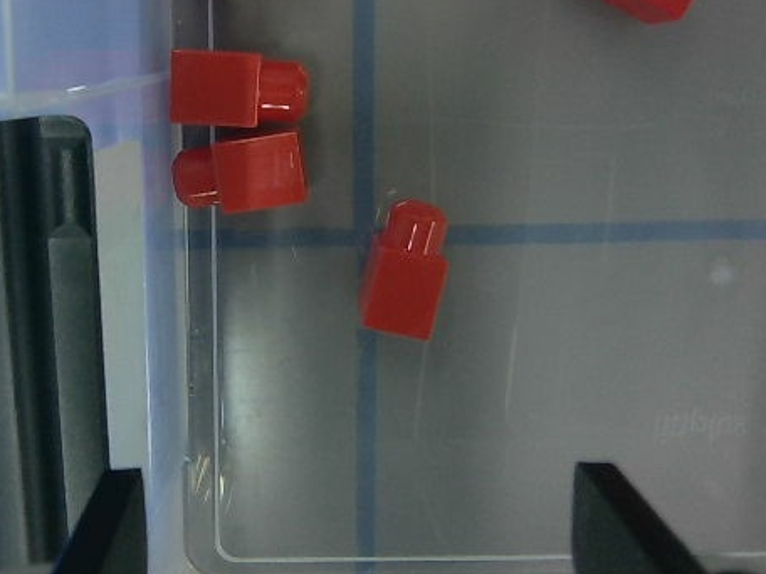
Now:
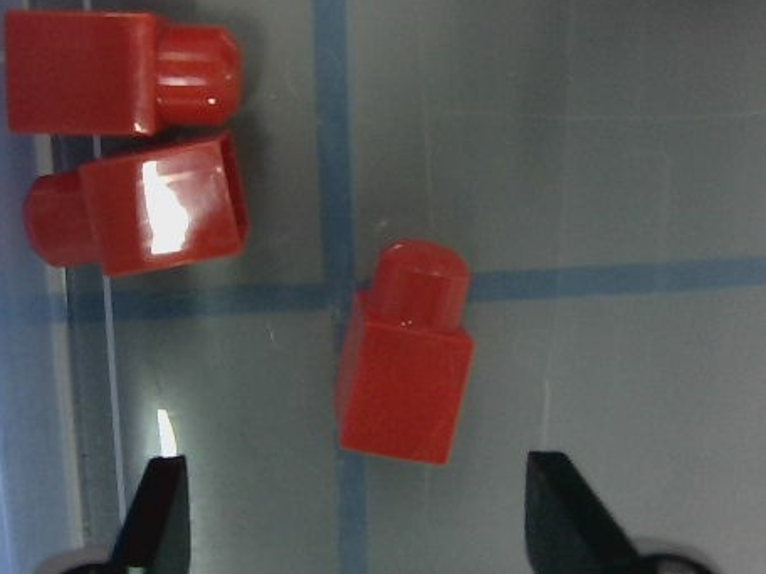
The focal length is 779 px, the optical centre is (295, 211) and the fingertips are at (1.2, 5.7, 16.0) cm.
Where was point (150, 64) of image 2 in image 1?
[256, 84]
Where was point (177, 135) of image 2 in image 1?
[268, 128]
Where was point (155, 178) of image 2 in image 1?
[258, 153]
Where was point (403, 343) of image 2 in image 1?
[404, 262]
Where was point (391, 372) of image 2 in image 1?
[396, 279]
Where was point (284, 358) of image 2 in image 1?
[327, 275]
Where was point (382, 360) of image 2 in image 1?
[390, 272]
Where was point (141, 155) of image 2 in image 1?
[251, 138]
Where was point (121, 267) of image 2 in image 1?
[234, 207]
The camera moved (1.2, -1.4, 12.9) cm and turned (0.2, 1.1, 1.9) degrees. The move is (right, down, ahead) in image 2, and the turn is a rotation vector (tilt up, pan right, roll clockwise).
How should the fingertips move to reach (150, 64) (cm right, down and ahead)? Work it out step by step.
In image 1: (256, 84)
Lens distortion: small
With the camera's turn undone = (256, 84) rotated by (-0.2, -1.1, -1.9) degrees = (237, 88)
Shift in x = 237 − 150 = 87 px
Pixels from centre = 237 − 295 = -58 px
Depth = (focal length × move right − pixels from centre × move ahead) ÷ shift = (779 × 1.2 − (-58) × 12.9) ÷ 87 = (934.8 − (-748.2)) ÷ 87 = 1683 ÷ 87 = 19.3 cm
Right of the camera = (x − centre x) × depth ÷ focal length = (150 − 295) × 19.3 ÷ 779 = -3.6 cm
Down from the camera = (y − centre y) × depth ÷ focal length = (64 − 211) × 19.3 ÷ 779 = -3.6 cm
Offset = (right, down, depth) − fingertips = (-3.6, -3.6, 19.3) − (1.2, 5.7, 16.0) = (-4.8, -9.3, 3.3) cm
Is that point where the fingertips would close? no
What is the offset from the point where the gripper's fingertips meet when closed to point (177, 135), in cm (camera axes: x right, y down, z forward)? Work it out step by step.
In image 1: (268, 128)
Lens distortion: small
With the camera's turn undone = (268, 128) rotated by (-0.2, -1.1, -1.9) degrees = (250, 132)
Shift in x = 250 − 177 = 73 px
Pixels from centre = 250 − 295 = -45 px
Depth = (focal length × move right − pixels from centre × move ahead) ÷ shift = (779 × 1.2 − (-45) × 12.9) ÷ 73 = (934.8 − (-580.5)) ÷ 73 = 1515.3 ÷ 73 = 20.8 cm
Right of the camera = (x − centre x) × depth ÷ focal length = (177 − 295) × 20.8 ÷ 779 = -3.2 cm
Down from the camera = (y − centre y) × depth ÷ focal length = (135 − 211) × 20.8 ÷ 779 = -2.0 cm
Offset = (right, down, depth) − fingertips = (-3.2, -2.0, 20.8) − (1.2, 5.7, 16.0) = (-4.4, -7.7, 4.8) cm
Is that point where the fingertips would close? no
